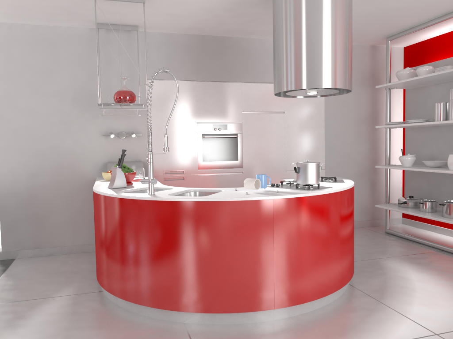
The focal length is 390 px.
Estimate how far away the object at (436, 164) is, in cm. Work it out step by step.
Edge pixels: (422, 162), (447, 162)
Actual span ≈ 28.5 cm
Apparent span = 447 - 422 = 25 px
Depth = focal length · actual span / apparent span = 390 · 28.5 / 25 = 444.6 cm
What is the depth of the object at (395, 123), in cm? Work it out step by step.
Edge pixels: (385, 123), (405, 122)
Actual span ≈ 24.3 cm
Apparent span = √((405 - 385)² + (123 - 122)²) = 20 px
Depth = focal length · actual span / apparent span = 390 · 24.3 / 20 = 473.9 cm
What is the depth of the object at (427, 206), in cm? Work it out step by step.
Edge pixels: (419, 206), (436, 206)
Actual span ≈ 20.1 cm
Apparent span = 436 - 419 = 17 px
Depth = focal length · actual span / apparent span = 390 · 20.1 / 17 = 461.1 cm
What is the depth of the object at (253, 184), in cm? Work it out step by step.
Edge pixels: (243, 183), (261, 184)
Actual span ≈ 12.7 cm
Apparent span = √((261 - 243)² + (184 - 183)²) = 18 px
Depth = focal length · actual span / apparent span = 390 · 12.7 / 18 = 275.2 cm
